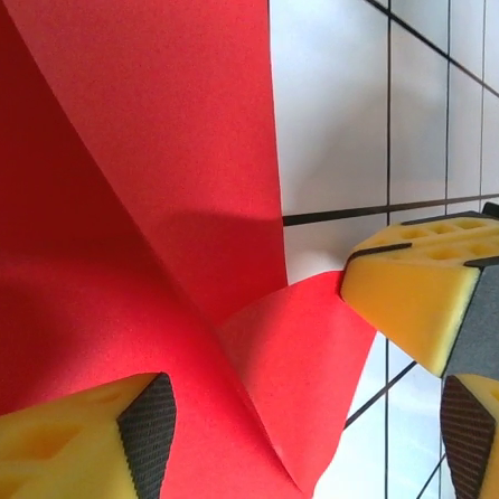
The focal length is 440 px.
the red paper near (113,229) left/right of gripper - left
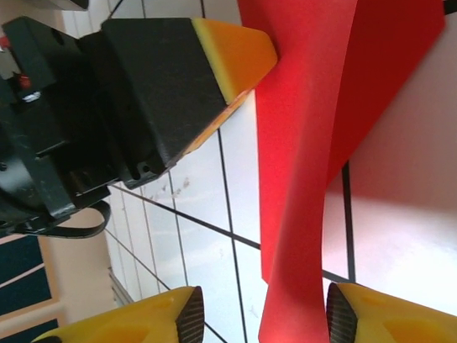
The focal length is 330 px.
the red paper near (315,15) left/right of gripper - right
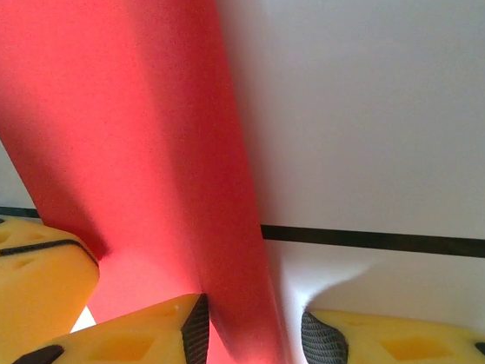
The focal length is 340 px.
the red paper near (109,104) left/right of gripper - left
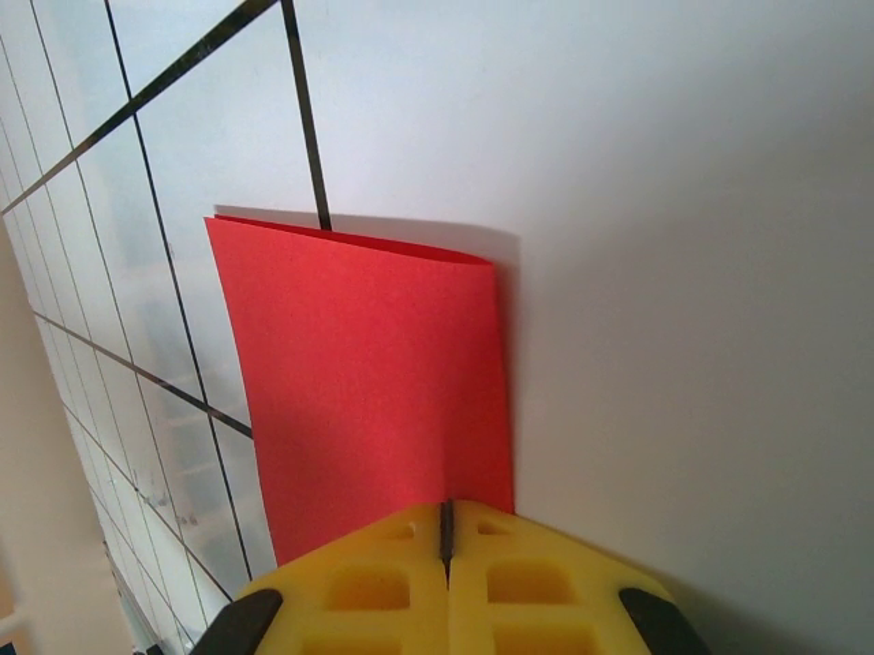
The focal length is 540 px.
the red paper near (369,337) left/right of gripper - left
